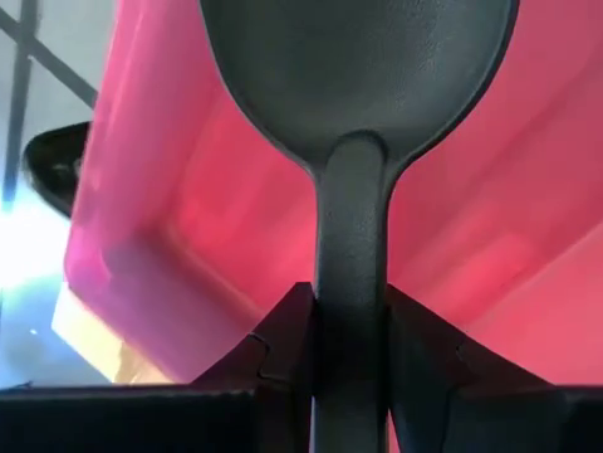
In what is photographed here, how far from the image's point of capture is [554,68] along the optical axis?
0.14 m

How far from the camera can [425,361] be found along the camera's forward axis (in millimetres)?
68

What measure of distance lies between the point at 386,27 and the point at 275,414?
83mm

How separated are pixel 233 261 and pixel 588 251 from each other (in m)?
0.18

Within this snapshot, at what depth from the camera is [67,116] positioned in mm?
1482

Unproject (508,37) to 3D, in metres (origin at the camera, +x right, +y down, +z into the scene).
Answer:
(0.044, -0.041, 0.086)

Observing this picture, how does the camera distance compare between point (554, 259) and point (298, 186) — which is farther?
point (298, 186)

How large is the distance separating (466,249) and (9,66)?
1.84 metres

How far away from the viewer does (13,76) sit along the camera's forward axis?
150.9cm

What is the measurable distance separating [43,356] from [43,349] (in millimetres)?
80

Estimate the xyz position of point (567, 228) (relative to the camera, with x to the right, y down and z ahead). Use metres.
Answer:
(0.107, 0.001, 0.161)

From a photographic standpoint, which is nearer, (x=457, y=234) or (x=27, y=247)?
(x=457, y=234)

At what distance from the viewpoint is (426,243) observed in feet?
0.62

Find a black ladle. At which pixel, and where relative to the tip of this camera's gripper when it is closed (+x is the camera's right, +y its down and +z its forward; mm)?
[359, 76], offset (1, -55, -15)

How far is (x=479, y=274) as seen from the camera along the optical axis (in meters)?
0.18

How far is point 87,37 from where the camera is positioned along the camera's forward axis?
4.246 feet

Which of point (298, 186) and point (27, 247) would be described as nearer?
point (298, 186)

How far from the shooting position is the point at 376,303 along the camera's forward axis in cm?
8.9
